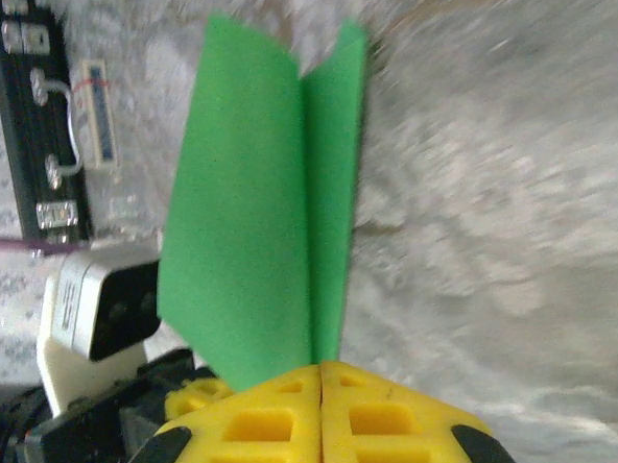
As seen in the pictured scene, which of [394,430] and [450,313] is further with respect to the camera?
[450,313]

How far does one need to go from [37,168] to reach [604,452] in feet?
1.812

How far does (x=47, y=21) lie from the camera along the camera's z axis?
46.5 centimetres

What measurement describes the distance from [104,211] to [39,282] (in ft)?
1.282

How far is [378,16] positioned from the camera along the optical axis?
11.0 centimetres

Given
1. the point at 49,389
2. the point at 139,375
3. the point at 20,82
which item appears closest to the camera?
the point at 49,389

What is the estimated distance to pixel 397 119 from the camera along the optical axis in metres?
0.111

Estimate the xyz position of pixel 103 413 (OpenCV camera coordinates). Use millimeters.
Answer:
(-85, 75, 169)

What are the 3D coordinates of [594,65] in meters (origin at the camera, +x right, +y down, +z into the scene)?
(0.053, -0.031, 0.073)

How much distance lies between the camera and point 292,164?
0.125 meters

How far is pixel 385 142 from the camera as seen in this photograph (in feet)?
0.379

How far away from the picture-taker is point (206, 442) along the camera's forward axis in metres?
0.061

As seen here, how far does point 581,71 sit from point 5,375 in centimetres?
86.5

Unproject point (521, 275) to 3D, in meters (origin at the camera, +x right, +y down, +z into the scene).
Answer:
(0.048, 0.010, 0.090)

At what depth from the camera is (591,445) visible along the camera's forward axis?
84 millimetres

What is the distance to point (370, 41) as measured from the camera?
114mm

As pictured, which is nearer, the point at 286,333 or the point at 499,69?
the point at 499,69

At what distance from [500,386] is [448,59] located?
8.0 cm

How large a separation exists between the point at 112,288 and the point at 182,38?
13.5 cm

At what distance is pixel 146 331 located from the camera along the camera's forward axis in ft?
0.629

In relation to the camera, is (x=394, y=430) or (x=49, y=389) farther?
(x=49, y=389)

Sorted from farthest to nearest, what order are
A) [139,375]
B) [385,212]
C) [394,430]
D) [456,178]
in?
[139,375]
[385,212]
[456,178]
[394,430]
